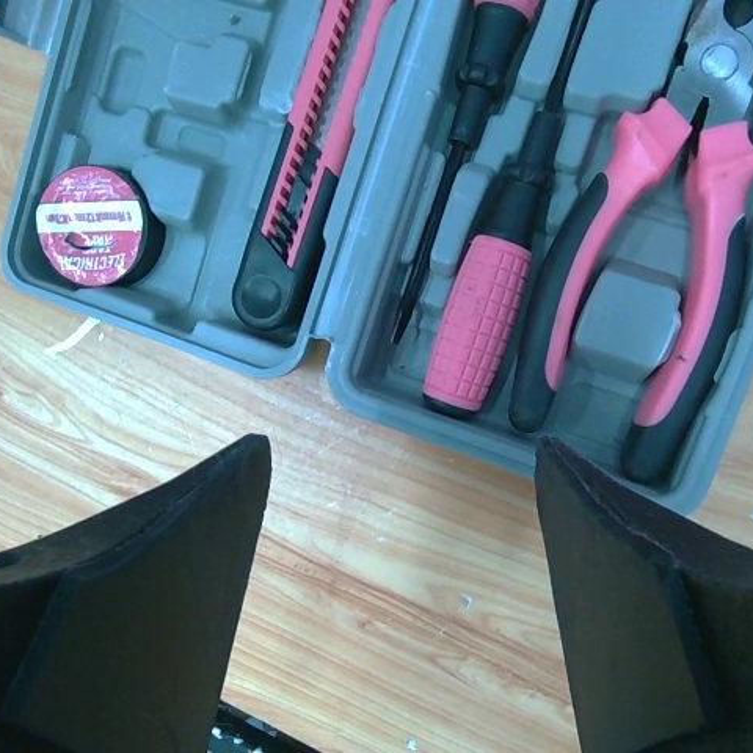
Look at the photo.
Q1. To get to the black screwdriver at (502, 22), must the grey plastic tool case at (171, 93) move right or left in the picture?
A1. right

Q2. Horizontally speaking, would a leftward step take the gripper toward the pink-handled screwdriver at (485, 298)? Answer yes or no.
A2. No.

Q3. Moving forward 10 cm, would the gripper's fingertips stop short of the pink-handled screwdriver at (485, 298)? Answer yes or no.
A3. No.

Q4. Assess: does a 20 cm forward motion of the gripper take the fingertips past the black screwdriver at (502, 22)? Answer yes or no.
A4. Yes.

